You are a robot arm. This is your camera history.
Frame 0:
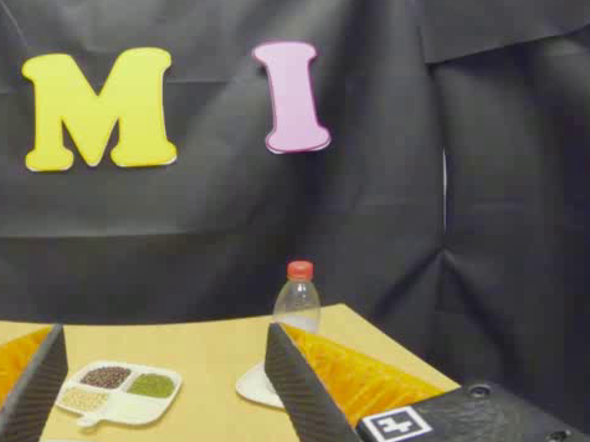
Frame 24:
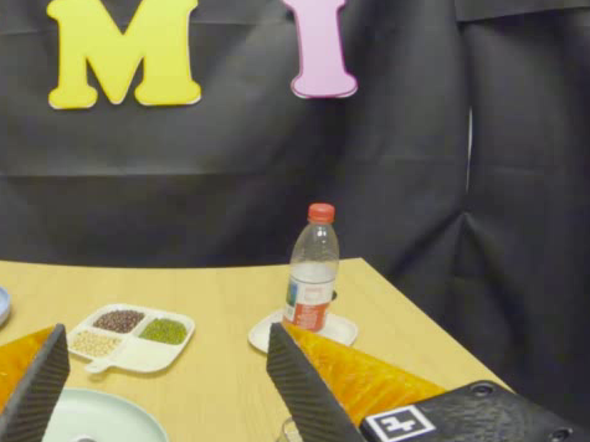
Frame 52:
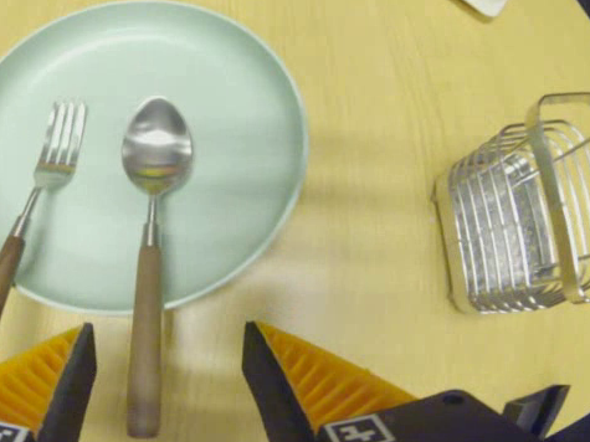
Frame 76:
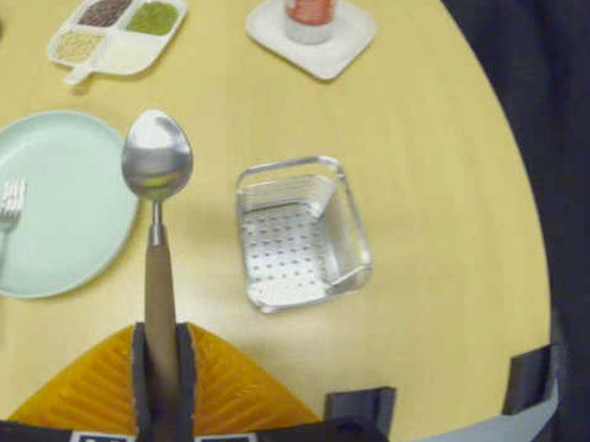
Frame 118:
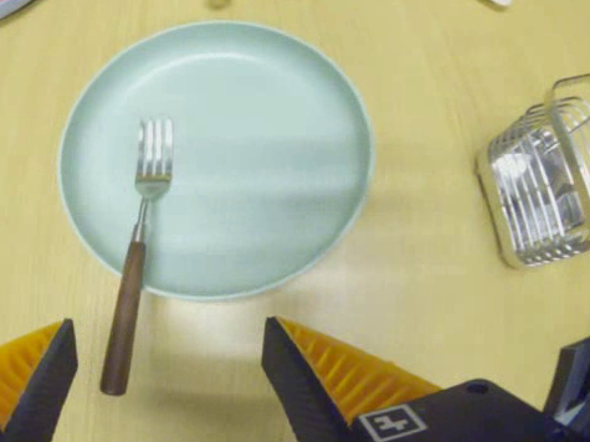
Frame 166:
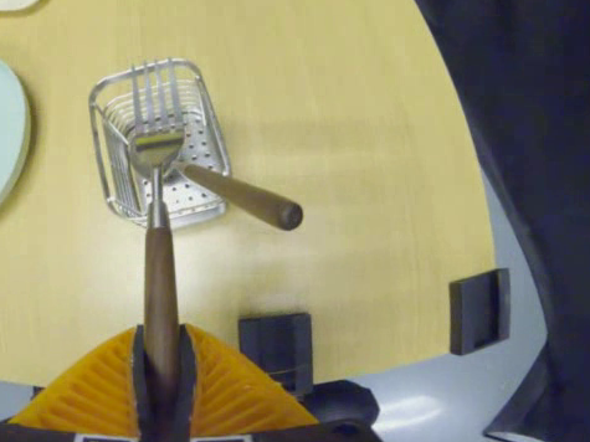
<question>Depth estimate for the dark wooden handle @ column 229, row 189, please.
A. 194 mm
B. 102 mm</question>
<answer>A.</answer>
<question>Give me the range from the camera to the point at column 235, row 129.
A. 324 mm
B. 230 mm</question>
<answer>A.</answer>
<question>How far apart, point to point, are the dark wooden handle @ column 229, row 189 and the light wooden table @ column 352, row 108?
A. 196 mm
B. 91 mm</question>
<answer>A.</answer>
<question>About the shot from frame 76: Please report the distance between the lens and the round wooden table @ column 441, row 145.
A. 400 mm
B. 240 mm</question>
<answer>A.</answer>
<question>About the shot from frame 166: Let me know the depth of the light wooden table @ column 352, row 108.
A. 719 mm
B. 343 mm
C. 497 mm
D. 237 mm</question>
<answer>B.</answer>
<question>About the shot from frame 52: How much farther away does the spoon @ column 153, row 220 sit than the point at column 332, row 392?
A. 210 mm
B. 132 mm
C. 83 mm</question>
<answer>C.</answer>
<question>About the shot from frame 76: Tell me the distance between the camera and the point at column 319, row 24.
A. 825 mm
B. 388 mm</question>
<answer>B.</answer>
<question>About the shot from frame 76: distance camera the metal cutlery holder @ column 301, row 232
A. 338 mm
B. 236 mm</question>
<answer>A.</answer>
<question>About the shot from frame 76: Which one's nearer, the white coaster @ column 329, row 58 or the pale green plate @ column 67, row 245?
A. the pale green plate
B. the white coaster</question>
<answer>A.</answer>
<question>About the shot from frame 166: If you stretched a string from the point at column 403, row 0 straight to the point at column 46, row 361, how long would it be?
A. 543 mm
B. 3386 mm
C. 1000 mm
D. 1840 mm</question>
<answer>A.</answer>
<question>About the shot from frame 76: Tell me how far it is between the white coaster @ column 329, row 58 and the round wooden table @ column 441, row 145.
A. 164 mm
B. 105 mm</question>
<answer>A.</answer>
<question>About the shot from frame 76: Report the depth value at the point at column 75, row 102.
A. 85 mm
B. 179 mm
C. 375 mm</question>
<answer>C.</answer>
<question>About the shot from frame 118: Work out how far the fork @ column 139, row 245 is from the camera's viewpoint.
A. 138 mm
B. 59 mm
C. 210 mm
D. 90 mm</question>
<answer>C.</answer>
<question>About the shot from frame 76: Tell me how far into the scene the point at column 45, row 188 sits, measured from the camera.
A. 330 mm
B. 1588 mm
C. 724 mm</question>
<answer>A.</answer>
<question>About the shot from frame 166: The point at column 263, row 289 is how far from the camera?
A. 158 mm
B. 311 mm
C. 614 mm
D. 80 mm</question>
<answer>B.</answer>
